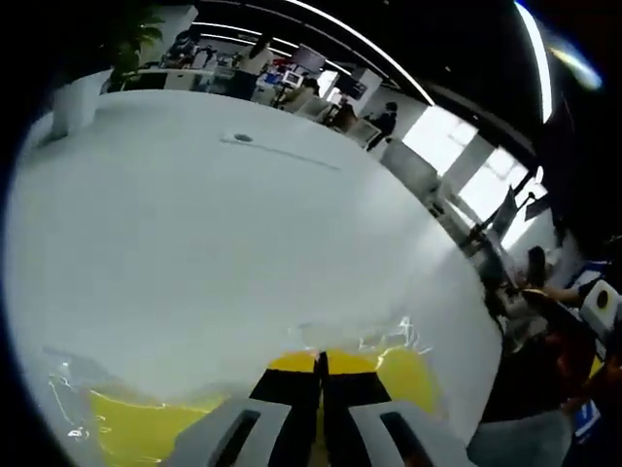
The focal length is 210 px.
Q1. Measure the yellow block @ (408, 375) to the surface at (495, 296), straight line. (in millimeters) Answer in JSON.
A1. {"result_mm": 559}

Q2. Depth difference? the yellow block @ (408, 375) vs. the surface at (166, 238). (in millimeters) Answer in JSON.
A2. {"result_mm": 29}

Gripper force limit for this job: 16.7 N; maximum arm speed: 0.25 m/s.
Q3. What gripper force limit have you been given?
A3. 16.7 N

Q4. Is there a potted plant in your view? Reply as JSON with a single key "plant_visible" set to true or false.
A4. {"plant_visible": true}

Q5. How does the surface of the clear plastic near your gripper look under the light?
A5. Shiny, with bright wrinkled glints

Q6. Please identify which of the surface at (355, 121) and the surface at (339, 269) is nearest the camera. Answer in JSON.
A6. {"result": "surface at (339, 269)"}

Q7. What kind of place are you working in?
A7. You are working in an indoor office-like space with desks, screens and people.

